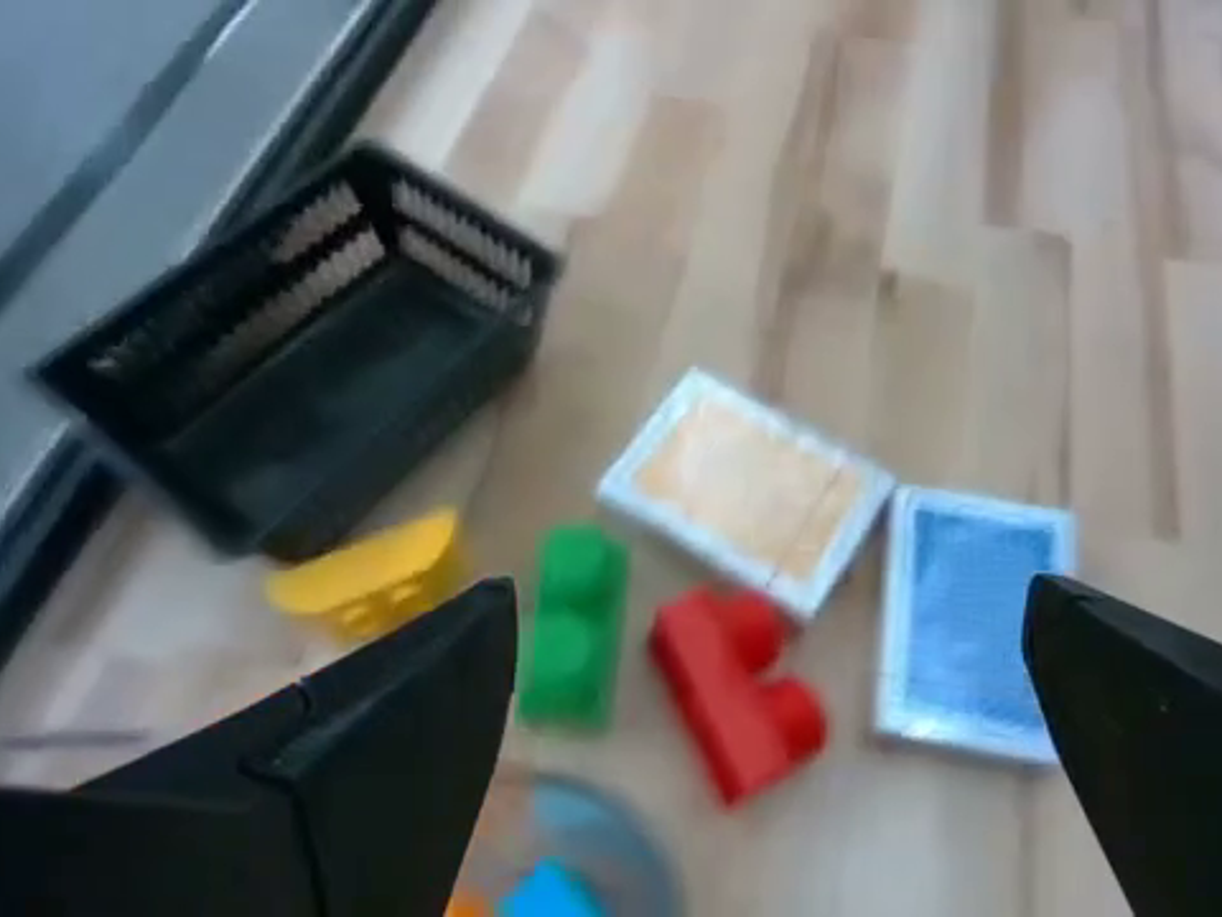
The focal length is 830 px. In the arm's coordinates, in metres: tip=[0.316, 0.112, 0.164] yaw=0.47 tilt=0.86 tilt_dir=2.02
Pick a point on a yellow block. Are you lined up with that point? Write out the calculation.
Yellow block: at (400, 571)
Where the gripper would land if it went straight down: (730, 790)
Error right in the image ≈ -0.107 m
Error up in the image ≈ 0.066 m
Image right, in the arm's axes = (cos(yaw), sin(yaw)) = (cos(0.47), sin(0.47)) = (0.892, 0.453)
Image up, in the arm's axes = (-sin(yaw), cos(yaw)) = (-0.453, 0.892)
Move = error right · image right + error up · image up = -0.107 · (0.892, 0.453) + 0.066 · (-0.453, 0.892) = (-0.125, 0.010) m
Target = tip + move = (0.316, 0.112) + (-0.125, 0.010) = (0.191, 0.122) m
Length of the move = √((-0.125)² + 0.010²) = 0.125 m
Lined up (within 0.02 m)? 0.125 ≥ 0.02, so no
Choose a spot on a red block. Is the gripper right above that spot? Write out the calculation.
Red block: at (757, 722)
Where the gripper would land if it went straight down: (730, 790)
Error right in the image ≈ 0.007 m
Error up in the image ≈ 0.019 m
Image right, in the arm's axes = (cos(yaw), sin(yaw)) = (cos(0.47), sin(0.47)) = (0.892, 0.453)
Image up, in the arm's axes = (-sin(yaw), cos(yaw)) = (-0.453, 0.892)
Move = error right · image right + error up · image up = 0.007 · (0.892, 0.453) + 0.019 · (-0.453, 0.892) = (-0.002, 0.020) m
Target = tip + move = (0.316, 0.112) + (-0.002, 0.020) = (0.314, 0.132) m
Length of the move = √((-0.002)² + 0.020²) = 0.02010 m
Lined up (within 0.02 m)? 0.02010 ≥ 0.02, so no
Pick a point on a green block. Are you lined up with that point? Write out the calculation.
Green block: at (571, 648)
Where the gripper would land if it went straight down: (730, 790)
Error right in the image ≈ -0.049 m
Error up in the image ≈ 0.040 m
Image right, in the arm's axes = (cos(yaw), sin(yaw)) = (cos(0.47), sin(0.47)) = (0.892, 0.453)
Image up, in the arm's axes = (-sin(yaw), cos(yaw)) = (-0.453, 0.892)
Move = error right · image right + error up · image up = -0.049 · (0.892, 0.453) + 0.040 · (-0.453, 0.892) = (-0.062, 0.013) m
Target = tip + move = (0.316, 0.112) + (-0.062, 0.013) = (0.254, 0.125) m
Length of the move = √((-0.062)² + 0.013²) = 0.063 m
Lined up (within 0.02 m)? 0.063 ≥ 0.02, so no
